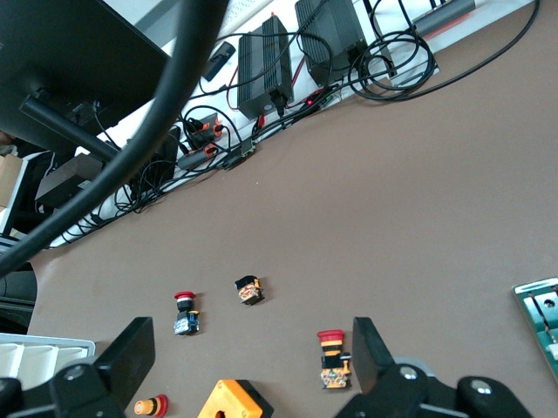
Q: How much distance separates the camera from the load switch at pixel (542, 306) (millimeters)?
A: 341 mm
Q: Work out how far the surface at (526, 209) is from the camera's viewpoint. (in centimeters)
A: 42.3 cm
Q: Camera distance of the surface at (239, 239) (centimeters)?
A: 67.1 cm
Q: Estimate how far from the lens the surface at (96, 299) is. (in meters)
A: 0.867 m
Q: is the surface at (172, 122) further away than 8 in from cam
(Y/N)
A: N
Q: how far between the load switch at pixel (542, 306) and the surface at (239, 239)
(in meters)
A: 0.482 m
